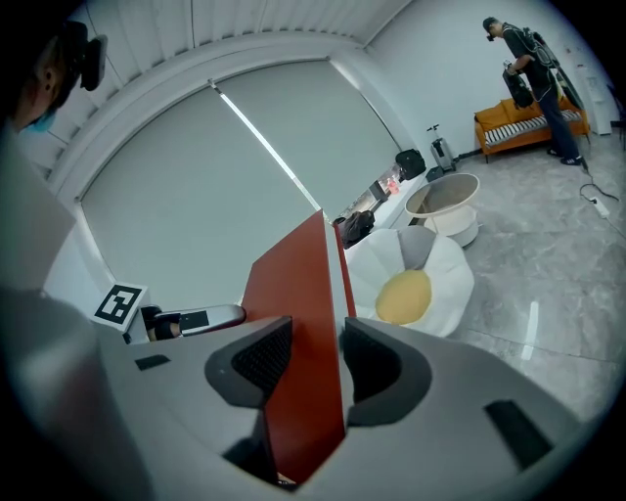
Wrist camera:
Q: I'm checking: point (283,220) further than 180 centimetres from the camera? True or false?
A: false
